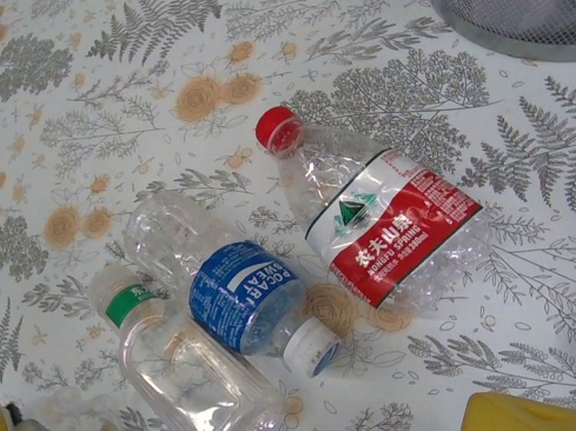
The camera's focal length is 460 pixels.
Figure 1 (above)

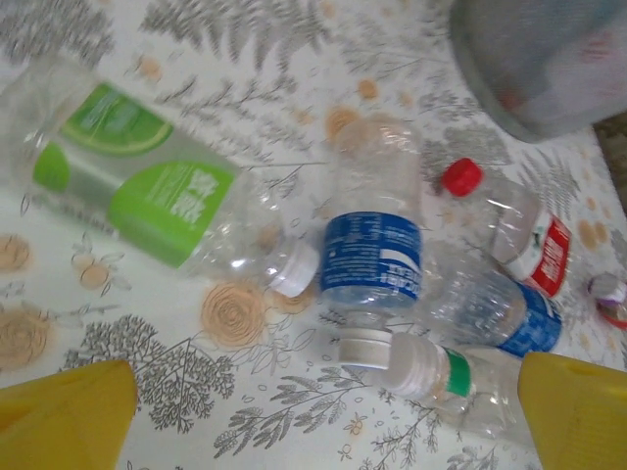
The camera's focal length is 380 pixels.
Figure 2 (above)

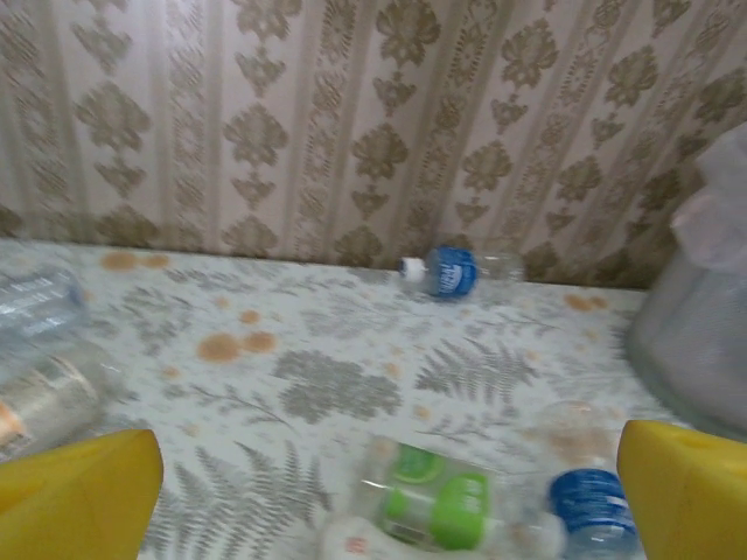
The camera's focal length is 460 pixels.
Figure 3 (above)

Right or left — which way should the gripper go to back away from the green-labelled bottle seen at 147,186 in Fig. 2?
Right.
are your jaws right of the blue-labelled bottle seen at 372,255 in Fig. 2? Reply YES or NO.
NO.
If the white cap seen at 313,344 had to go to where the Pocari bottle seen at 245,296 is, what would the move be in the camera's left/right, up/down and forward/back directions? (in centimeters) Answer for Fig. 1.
Left: 3.9 cm, up: 2.7 cm and forward: 0.6 cm.
